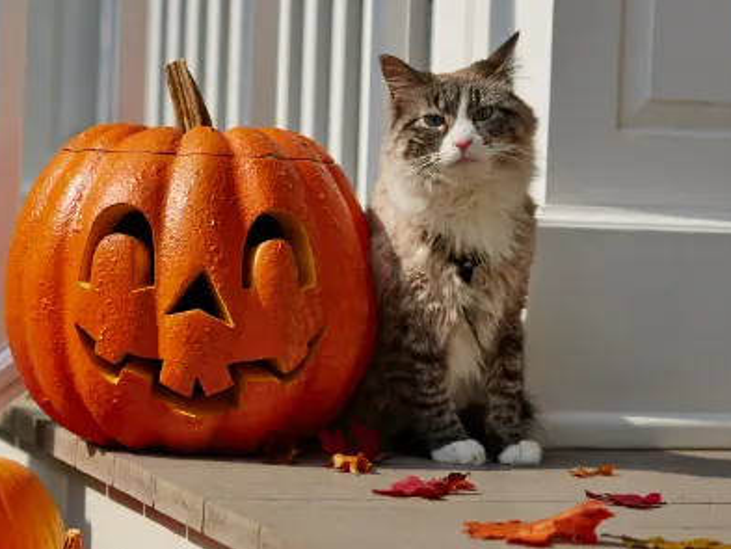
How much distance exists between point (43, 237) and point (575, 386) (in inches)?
30.1

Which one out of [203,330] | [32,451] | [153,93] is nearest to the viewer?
[203,330]

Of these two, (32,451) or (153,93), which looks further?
(153,93)

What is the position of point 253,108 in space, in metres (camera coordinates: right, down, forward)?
(-0.16, -0.24, 2.56)

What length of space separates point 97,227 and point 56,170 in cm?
14

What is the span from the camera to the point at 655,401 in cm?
248

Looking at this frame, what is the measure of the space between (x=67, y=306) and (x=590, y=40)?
0.81m

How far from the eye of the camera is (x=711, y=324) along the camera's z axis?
2500 millimetres

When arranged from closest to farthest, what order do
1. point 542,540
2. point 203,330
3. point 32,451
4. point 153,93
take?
1. point 542,540
2. point 203,330
3. point 32,451
4. point 153,93

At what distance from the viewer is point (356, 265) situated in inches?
87.7

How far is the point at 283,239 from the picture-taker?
2.20 meters

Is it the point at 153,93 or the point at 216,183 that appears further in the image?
the point at 153,93

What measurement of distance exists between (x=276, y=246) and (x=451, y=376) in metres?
0.30

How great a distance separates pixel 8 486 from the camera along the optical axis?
207 centimetres

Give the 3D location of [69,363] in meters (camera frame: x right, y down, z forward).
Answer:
(-0.36, 0.11, 2.17)

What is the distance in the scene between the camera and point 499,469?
7.14 feet

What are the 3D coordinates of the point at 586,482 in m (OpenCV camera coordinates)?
(0.26, 0.25, 2.07)

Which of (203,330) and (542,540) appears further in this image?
(203,330)

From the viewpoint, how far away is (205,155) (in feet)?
7.14

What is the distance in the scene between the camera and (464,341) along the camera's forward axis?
7.38ft

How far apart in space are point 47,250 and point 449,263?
50 cm

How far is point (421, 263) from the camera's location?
7.36 feet

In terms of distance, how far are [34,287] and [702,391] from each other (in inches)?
37.7
